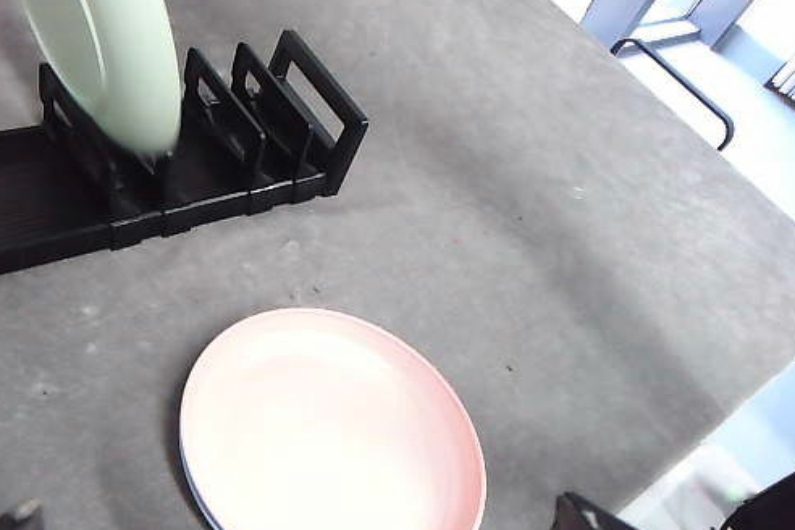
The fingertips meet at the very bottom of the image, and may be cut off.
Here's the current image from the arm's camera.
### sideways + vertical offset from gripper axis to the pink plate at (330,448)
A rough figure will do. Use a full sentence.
To line the gripper up with the pink plate at (330,448) in its own frame, it should move 2 cm right and 16 cm down.

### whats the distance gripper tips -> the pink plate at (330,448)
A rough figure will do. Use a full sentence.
The Euclidean distance from the gripper fingertips to the pink plate at (330,448) is 37 cm.

